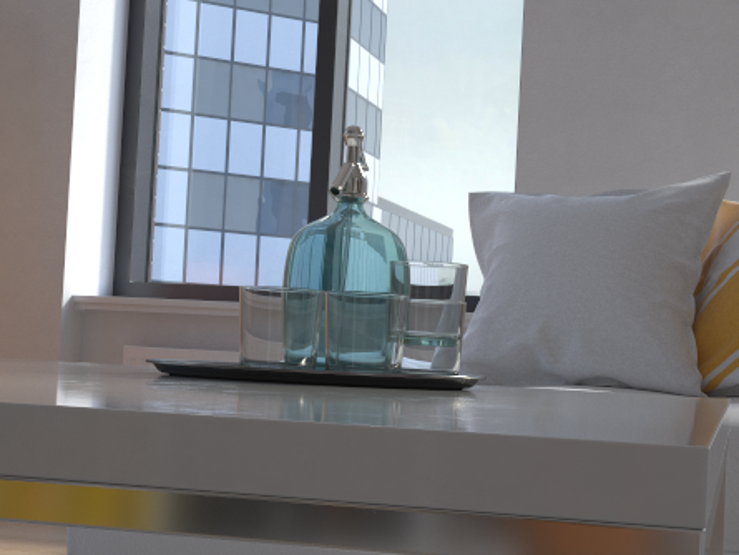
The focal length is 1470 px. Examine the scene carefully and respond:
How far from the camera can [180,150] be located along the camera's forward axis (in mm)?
4698

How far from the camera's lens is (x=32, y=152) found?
14.1 feet

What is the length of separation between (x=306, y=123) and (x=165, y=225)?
559 millimetres

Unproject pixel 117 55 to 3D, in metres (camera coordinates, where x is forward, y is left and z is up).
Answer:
(4.56, 0.78, 0.68)

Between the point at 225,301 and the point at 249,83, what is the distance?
2.31 ft

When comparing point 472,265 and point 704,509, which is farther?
point 472,265

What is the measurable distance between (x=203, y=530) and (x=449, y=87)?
12.9 feet

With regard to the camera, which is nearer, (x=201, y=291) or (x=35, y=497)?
(x=35, y=497)

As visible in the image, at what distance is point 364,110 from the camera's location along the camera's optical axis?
179 inches

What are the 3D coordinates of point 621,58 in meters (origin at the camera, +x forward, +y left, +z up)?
(3.90, -0.67, 0.58)

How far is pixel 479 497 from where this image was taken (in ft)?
1.98

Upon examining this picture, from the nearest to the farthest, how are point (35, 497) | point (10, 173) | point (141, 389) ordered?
point (35, 497) → point (141, 389) → point (10, 173)

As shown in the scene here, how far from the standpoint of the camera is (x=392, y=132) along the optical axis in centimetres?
453

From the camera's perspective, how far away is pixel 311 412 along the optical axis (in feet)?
2.33

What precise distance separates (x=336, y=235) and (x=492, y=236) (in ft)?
5.00

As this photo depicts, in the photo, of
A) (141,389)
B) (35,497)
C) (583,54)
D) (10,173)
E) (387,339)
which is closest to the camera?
(35,497)

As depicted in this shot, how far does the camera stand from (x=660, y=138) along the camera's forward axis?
3.87 metres

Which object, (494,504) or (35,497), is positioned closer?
(494,504)

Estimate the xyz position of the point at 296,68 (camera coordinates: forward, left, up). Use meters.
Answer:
(4.62, 0.23, 0.65)

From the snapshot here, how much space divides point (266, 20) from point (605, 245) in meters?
2.21

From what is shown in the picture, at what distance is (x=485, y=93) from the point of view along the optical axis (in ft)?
14.6

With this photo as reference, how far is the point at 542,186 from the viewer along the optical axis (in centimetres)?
393

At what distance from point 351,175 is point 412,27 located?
3102 mm
